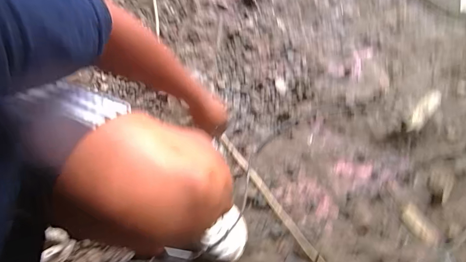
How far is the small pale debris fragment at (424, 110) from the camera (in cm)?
80.4
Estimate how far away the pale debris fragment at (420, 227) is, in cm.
75.6
